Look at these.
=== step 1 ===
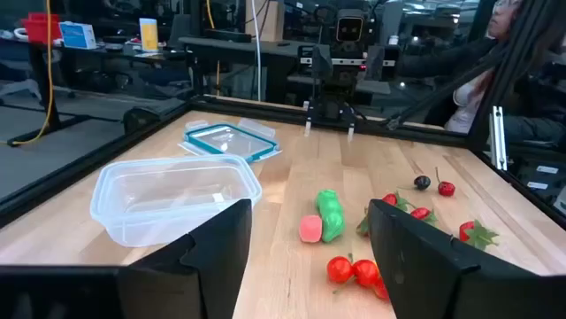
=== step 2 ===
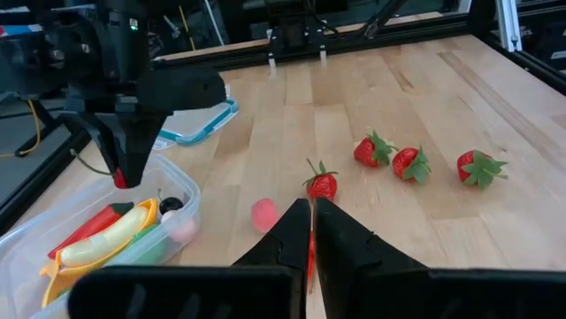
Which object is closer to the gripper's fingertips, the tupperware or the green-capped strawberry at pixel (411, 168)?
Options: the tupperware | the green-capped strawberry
the green-capped strawberry
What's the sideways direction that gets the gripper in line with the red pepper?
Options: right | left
left
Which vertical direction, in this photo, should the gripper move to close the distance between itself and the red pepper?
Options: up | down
down
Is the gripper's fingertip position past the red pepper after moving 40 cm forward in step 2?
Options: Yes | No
Yes
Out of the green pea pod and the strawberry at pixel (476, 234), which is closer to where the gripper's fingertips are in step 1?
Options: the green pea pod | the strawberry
the green pea pod
